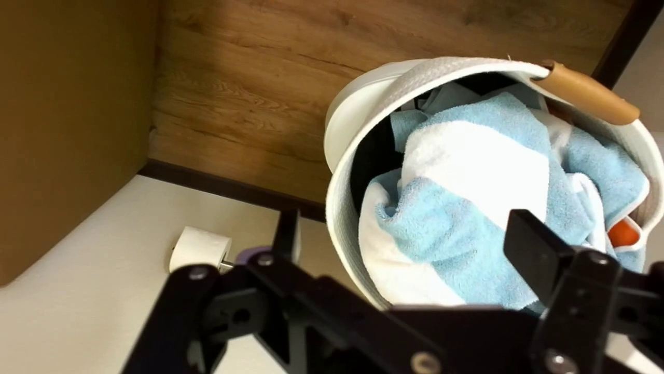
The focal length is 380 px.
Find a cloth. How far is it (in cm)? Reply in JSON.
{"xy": [474, 160], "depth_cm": 42.9}
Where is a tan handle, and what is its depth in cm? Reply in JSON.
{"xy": [588, 93], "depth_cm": 40.9}
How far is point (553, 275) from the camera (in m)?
0.13
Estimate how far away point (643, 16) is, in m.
1.10
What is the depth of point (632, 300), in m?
0.11
